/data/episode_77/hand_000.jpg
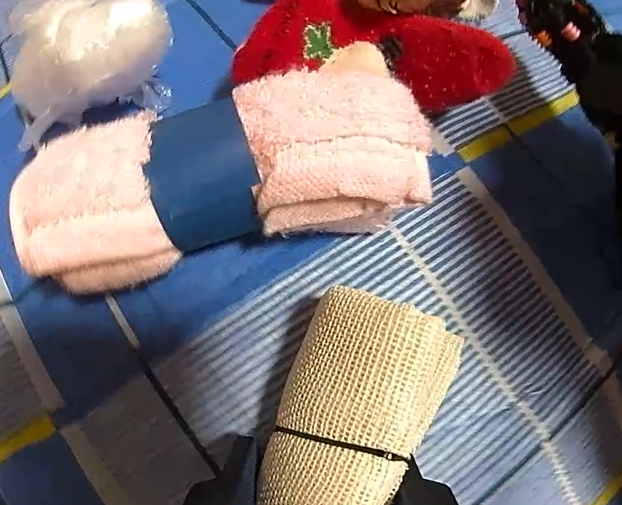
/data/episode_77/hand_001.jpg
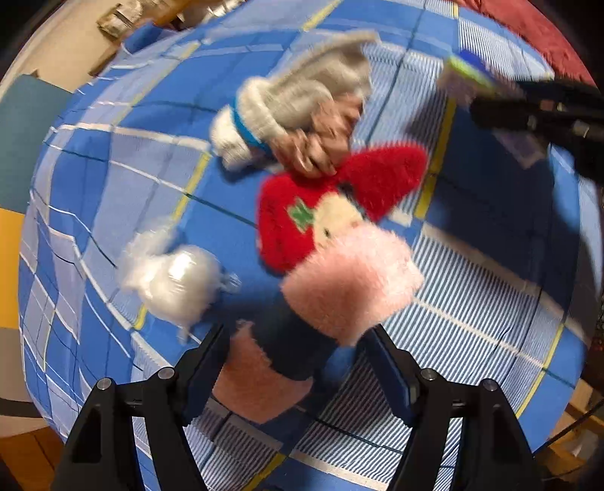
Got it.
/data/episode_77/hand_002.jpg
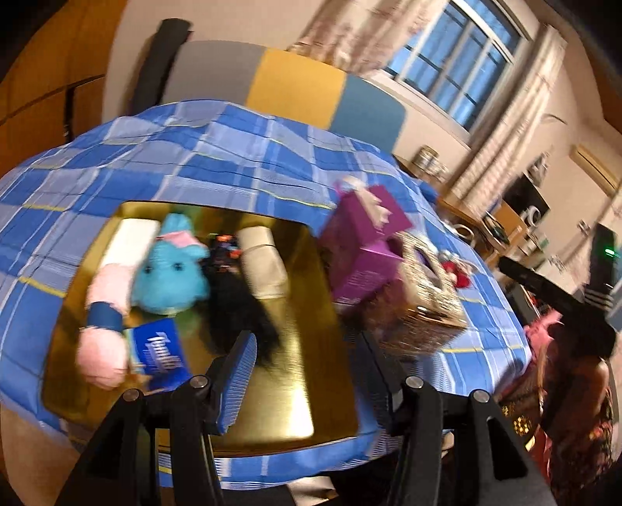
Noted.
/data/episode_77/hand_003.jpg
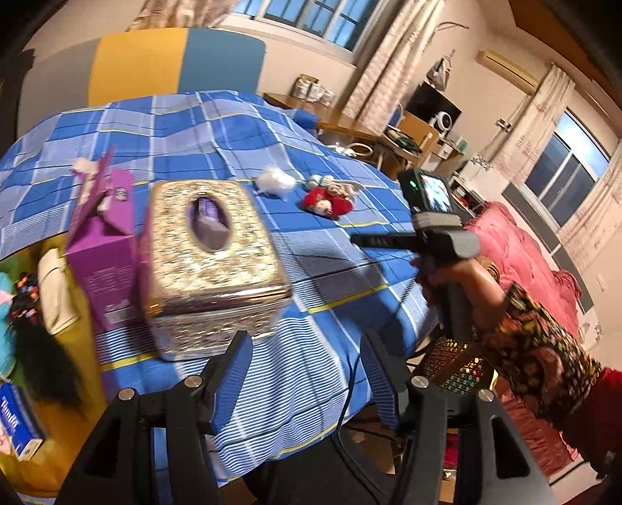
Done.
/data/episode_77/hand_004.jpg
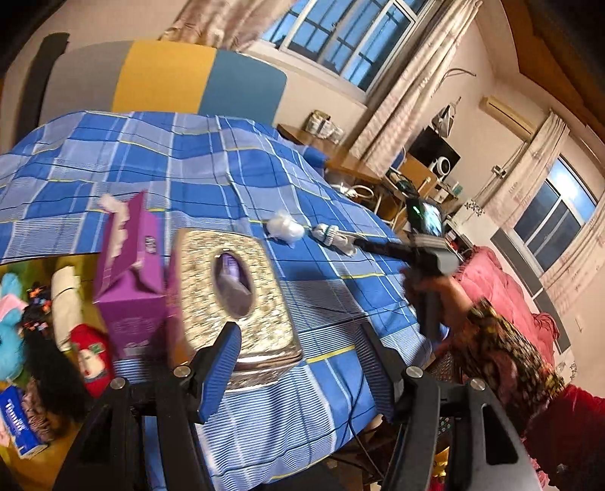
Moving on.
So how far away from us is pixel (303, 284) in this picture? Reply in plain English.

421 millimetres.

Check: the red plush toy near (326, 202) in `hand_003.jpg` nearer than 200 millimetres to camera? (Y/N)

N

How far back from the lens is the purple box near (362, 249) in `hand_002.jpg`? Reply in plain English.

222 millimetres.

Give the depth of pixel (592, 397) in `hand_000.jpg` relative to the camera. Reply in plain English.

Estimated at 111 millimetres.

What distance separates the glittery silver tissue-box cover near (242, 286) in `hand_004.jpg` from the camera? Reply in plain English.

Around 222 millimetres.

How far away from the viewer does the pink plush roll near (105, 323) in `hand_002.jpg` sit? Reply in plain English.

Roughly 159 millimetres.

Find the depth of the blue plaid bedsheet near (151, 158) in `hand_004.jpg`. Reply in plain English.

Somewhere near 492 millimetres.

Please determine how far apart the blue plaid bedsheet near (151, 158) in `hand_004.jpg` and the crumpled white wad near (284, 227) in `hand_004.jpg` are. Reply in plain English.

It comes to 425 millimetres.

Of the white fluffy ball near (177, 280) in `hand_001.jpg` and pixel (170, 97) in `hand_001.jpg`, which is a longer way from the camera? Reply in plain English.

That's pixel (170, 97) in `hand_001.jpg`.

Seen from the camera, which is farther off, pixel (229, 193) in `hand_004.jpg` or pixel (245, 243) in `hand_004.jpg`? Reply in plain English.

Pixel (229, 193) in `hand_004.jpg` sits farther back.

